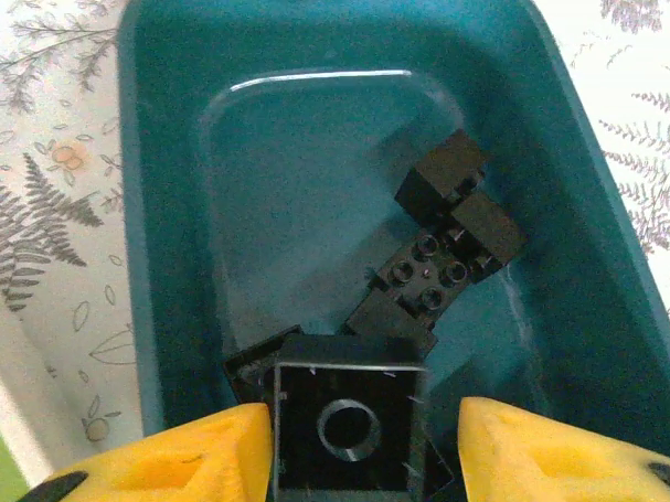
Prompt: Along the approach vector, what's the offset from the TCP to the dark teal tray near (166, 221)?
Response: The dark teal tray near (166, 221): 6.8 centimetres.

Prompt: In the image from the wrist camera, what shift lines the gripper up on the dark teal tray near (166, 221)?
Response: I'd say 6.7 centimetres to the left and 2.2 centimetres up.

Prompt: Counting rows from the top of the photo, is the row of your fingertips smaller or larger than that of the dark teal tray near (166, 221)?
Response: The row number is larger for the fingertips.

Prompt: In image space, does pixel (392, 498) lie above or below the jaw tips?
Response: Pixel (392, 498) appears below the jaw tips in the frame.

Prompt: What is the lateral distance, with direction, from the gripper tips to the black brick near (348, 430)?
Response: Roughly 0.4 centimetres to the left.

